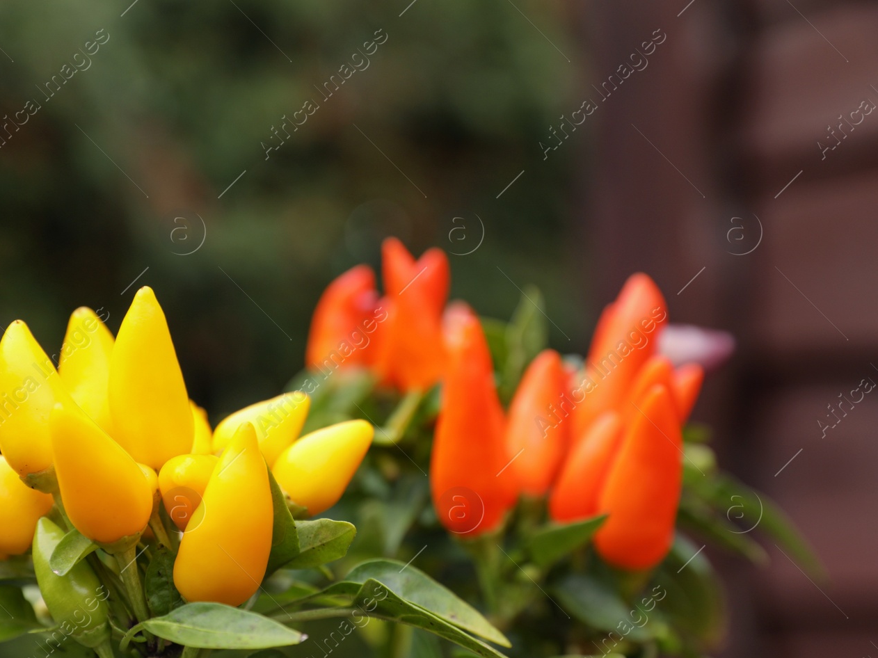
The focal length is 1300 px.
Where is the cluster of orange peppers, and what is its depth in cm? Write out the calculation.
Pixel: (544, 415)
Opposite edges: (324, 295), (677, 489)
Apparent span = √((677 - 324)² + (489 - 295)²) = 403 px
True span ≈ 8.5 cm
Depth = focal length · true span / apparent span = 1300 · 8.5 / 403 = 27.4 cm
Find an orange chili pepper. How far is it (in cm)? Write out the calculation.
Pixel: (469, 436)
Opposite edges: (465, 311), (472, 534)
Apparent span = √((472 - 465)² + (534 - 311)²) = 223 px
True span ≈ 4.6 cm
Depth = focal length · true span / apparent span = 1300 · 4.6 / 223 = 26.8 cm
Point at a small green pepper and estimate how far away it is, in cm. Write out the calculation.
Pixel: (70, 590)
Opposite edges: (35, 524), (99, 645)
Apparent span = √((99 - 35)² + (645 - 524)²) = 137 px
True span ≈ 2.3 cm
Depth = focal length · true span / apparent span = 1300 · 2.3 / 137 = 21.8 cm
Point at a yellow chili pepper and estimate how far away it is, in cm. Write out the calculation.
Pixel: (149, 386)
Opposite edges: (138, 293), (158, 467)
Apparent span = √((158 - 138)² + (467 - 293)²) = 175 px
True span ≈ 2.9 cm
Depth = focal length · true span / apparent span = 1300 · 2.9 / 175 = 21.5 cm
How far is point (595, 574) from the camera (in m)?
0.28
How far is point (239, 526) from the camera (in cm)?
21.0
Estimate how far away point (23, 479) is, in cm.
21.9
